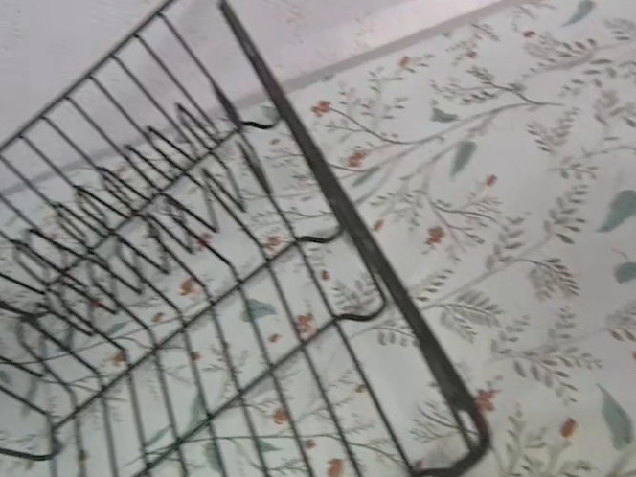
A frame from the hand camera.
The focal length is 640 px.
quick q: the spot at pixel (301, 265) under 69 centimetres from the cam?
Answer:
Yes
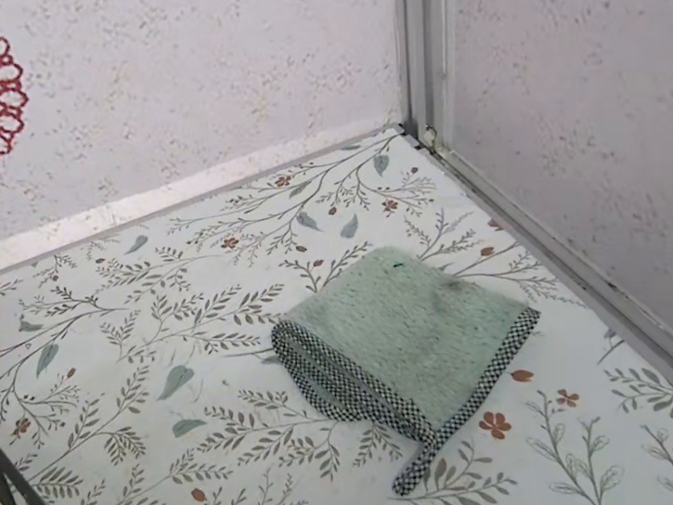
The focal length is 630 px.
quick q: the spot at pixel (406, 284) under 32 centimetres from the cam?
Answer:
No
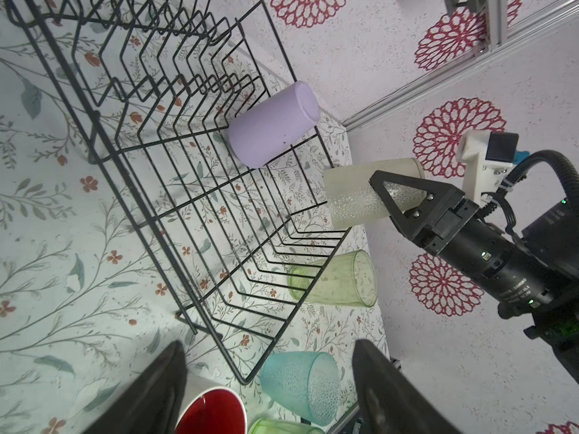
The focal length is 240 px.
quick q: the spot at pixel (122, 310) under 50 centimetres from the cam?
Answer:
Yes
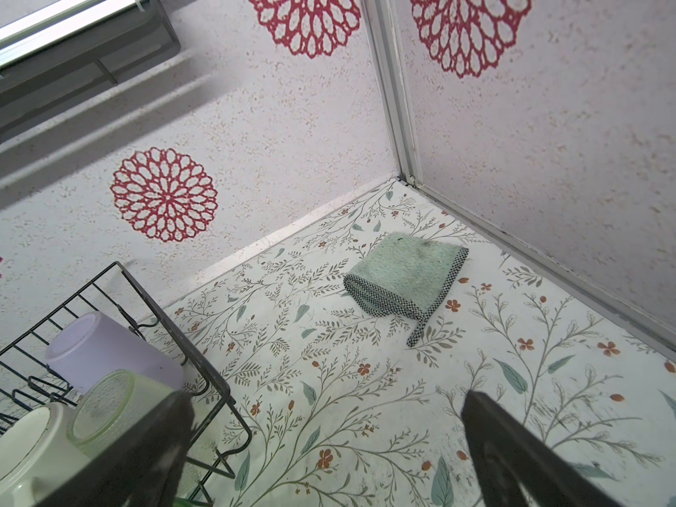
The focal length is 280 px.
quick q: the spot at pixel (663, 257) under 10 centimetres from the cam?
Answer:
No
